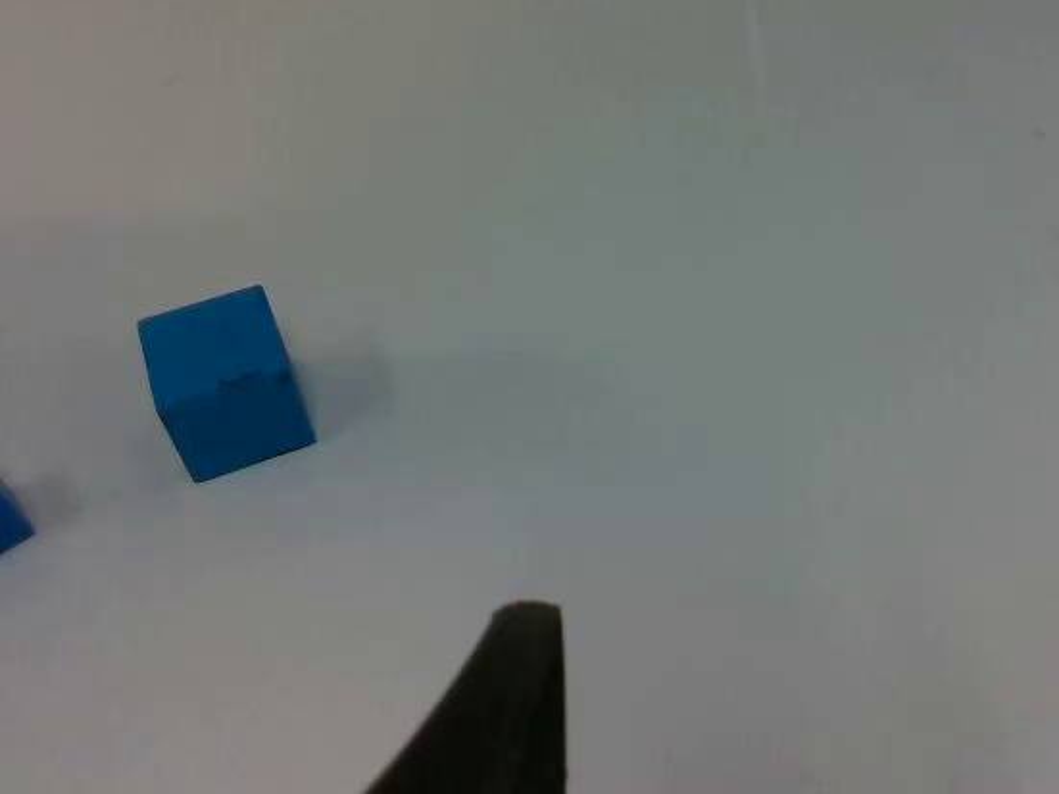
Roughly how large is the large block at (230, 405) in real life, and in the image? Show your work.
True span: about 6.8 cm
Edge pixels: (195, 302), (251, 466)
Span in the image = sqrt((251 - 195)^2 + (466 - 302)^2) = 173 px
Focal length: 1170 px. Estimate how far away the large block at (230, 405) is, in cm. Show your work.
Depth = focal length * true span / span in the image = 1170 * 6.8 / 173 = 46.0 cm
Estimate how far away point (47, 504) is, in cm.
46.3
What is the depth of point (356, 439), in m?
0.481
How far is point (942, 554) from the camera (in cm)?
44.0
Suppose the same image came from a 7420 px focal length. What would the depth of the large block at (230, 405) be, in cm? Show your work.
Depth = focal length * true span / span in the image = 7420 * 6.8 / 173 = 291.7 cm
